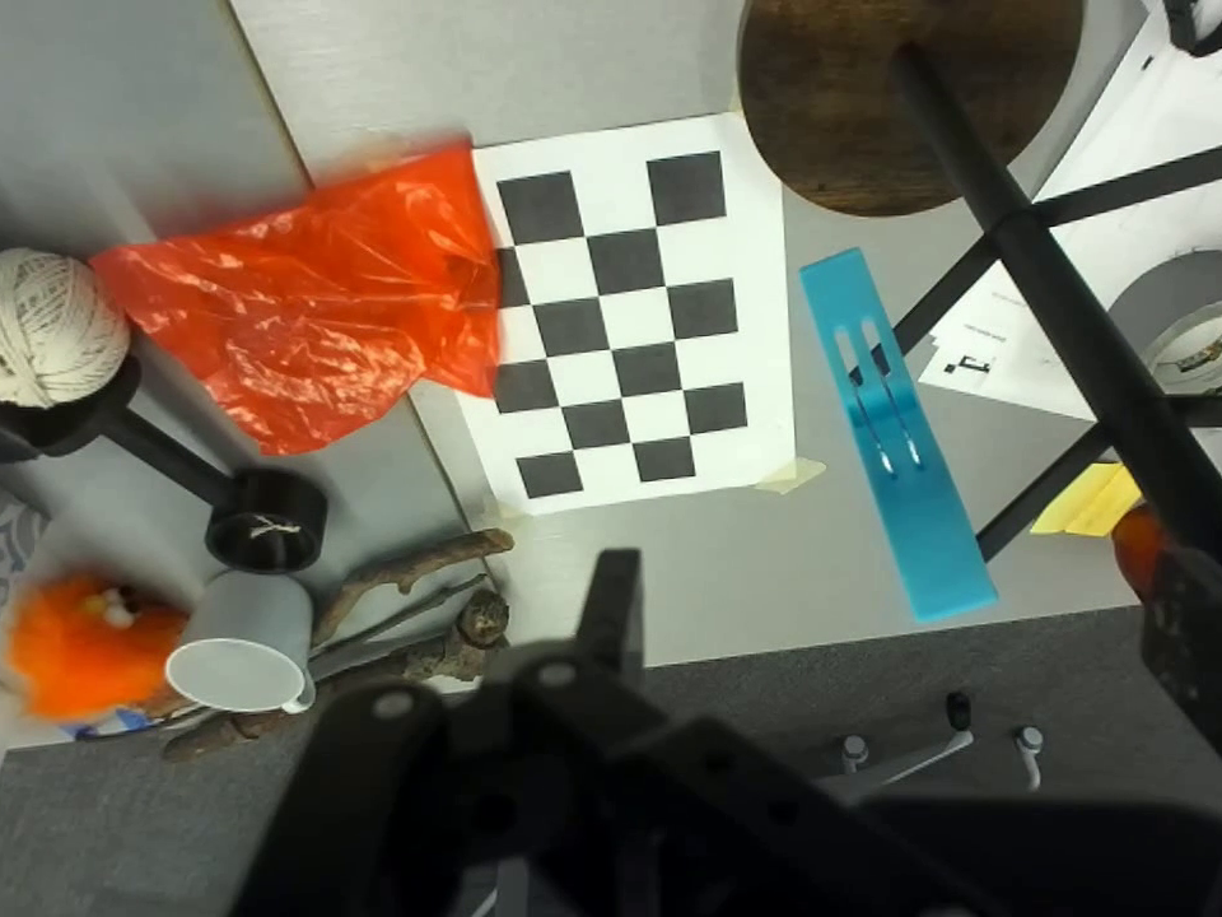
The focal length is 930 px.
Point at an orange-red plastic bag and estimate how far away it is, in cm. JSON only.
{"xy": [318, 303], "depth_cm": 51.2}
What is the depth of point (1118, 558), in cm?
74.5
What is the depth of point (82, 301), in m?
0.471
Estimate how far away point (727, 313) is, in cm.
56.9
